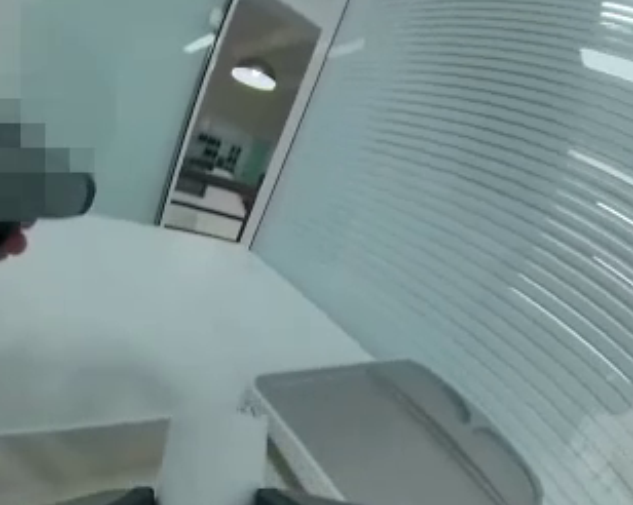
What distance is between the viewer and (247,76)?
312.8 centimetres

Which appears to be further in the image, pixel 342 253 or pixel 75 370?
pixel 342 253

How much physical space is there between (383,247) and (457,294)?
0.167m

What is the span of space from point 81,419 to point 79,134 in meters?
1.531

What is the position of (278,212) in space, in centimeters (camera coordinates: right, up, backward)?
(-9.7, 10.8, -85.1)

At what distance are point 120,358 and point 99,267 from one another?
7.87 inches

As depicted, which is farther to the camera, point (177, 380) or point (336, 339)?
point (336, 339)

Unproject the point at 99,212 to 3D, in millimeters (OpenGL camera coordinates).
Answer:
(-1066, 265, -1353)

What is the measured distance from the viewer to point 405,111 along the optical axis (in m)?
0.643

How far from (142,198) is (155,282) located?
4.288ft

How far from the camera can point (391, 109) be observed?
0.667m

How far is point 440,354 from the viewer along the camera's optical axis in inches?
20.05

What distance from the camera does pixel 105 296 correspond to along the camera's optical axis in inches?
12.07

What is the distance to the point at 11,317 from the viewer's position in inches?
7.53

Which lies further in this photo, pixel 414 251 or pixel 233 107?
pixel 233 107

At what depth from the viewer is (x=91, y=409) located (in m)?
0.164

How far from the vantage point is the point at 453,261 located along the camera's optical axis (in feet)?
1.749

